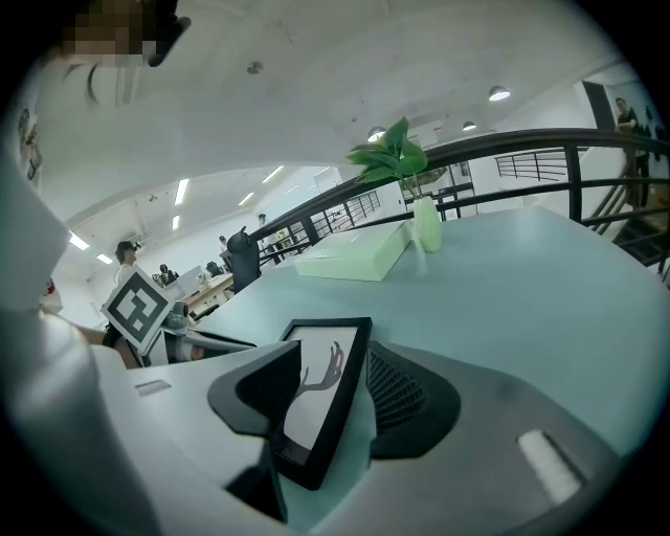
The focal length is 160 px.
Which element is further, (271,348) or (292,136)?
(292,136)

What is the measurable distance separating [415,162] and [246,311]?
564 mm

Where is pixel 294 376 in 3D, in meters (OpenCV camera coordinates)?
(-0.025, 0.071, 0.085)

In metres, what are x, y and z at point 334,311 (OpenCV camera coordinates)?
(0.001, 0.086, 0.281)

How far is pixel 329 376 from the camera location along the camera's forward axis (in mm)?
155

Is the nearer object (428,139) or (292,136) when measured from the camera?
(292,136)

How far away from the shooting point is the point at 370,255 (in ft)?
1.005

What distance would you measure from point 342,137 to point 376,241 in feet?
15.488

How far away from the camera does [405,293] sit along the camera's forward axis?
248 millimetres

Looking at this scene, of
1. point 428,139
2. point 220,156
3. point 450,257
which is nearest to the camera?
point 450,257

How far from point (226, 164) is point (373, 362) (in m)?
2.695

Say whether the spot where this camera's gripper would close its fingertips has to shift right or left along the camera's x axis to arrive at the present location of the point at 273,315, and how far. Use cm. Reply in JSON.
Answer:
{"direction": "left", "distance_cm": 13.7}

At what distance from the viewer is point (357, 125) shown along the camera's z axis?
10.792ft

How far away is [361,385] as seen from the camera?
0.139m

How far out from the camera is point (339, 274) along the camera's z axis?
0.386 meters

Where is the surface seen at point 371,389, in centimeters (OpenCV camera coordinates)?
(2.4, 8.0, 8.3)

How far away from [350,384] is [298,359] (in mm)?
88

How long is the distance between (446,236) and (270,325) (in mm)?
495

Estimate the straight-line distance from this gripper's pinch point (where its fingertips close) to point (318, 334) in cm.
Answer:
13.2

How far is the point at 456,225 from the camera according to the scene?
40.1cm

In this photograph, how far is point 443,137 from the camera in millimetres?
3620

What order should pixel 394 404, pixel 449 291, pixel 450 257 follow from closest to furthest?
pixel 394 404
pixel 449 291
pixel 450 257

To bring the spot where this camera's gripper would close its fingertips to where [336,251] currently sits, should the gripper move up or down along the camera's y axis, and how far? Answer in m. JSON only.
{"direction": "up", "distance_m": 0.087}

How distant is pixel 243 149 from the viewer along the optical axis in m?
1.834

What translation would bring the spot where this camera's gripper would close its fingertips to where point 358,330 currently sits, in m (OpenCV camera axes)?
(0.040, 0.037, 0.096)

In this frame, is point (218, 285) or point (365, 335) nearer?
point (365, 335)

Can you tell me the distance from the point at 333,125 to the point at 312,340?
4.666 metres
